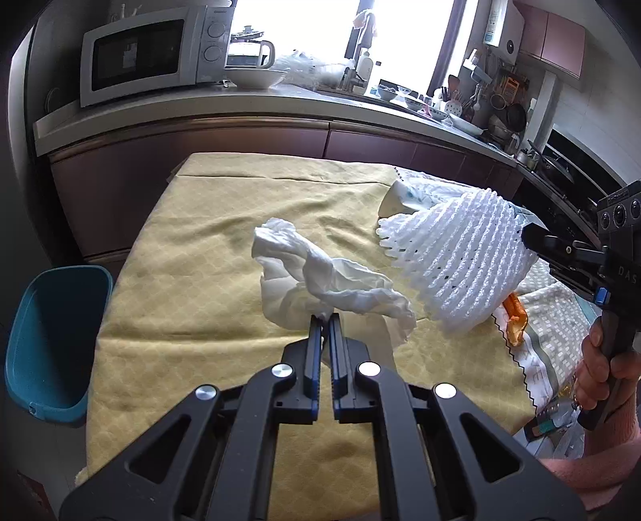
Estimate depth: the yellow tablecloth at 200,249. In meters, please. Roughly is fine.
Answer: 0.20
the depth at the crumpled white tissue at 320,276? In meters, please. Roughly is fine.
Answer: 0.11
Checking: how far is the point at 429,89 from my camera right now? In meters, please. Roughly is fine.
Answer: 1.30
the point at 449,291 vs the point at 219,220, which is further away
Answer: point at 219,220
